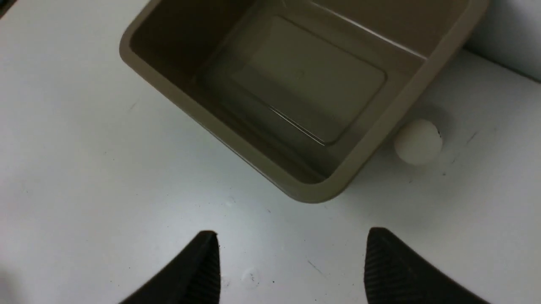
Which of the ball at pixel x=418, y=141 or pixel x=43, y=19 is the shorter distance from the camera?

ball at pixel x=418, y=141

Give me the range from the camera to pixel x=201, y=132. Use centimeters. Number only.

45.9

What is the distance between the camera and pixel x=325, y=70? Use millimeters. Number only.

433

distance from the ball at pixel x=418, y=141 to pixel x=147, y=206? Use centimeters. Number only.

30.5

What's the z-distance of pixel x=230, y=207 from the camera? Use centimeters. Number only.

41.2

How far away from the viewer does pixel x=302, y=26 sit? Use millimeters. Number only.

463

